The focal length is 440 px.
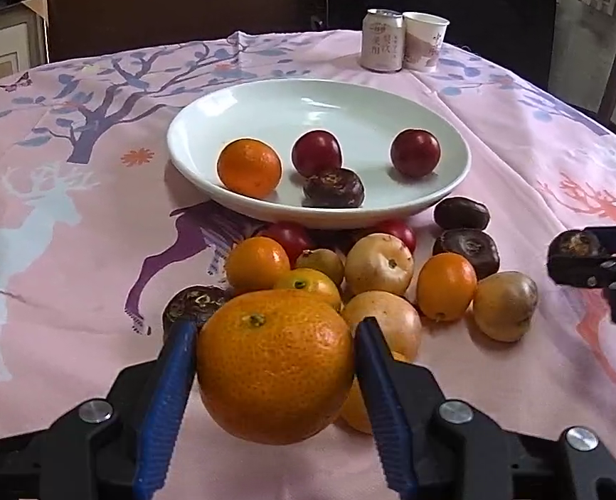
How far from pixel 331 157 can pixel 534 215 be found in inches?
6.96

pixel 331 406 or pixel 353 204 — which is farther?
pixel 353 204

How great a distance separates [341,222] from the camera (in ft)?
0.902

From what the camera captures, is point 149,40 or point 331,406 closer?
point 331,406

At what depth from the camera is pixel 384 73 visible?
61.1cm

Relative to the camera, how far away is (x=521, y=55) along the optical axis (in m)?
1.414

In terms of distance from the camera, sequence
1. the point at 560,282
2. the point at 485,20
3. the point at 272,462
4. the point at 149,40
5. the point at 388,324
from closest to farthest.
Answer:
the point at 272,462, the point at 388,324, the point at 560,282, the point at 149,40, the point at 485,20

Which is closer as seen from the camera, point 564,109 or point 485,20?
point 564,109

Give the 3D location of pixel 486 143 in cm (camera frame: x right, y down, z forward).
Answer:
(19.4, -11.2, 43.3)

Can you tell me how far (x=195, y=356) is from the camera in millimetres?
113

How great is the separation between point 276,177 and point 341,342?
0.209 metres

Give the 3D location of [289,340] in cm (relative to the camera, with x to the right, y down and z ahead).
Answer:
(-0.4, 2.2, 10.6)

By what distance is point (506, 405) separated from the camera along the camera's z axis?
0.197 m

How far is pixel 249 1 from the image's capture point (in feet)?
3.838

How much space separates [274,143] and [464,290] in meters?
0.236

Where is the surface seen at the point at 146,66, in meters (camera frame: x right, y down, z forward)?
(-0.247, -0.282, 0.598)

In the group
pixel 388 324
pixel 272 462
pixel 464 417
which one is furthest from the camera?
pixel 388 324

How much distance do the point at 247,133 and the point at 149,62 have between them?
333mm

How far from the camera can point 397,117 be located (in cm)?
42.5

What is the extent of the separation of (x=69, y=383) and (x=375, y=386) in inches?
6.65

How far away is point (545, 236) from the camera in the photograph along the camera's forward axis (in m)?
0.309

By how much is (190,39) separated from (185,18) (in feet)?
0.224

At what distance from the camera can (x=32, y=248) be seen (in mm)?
268
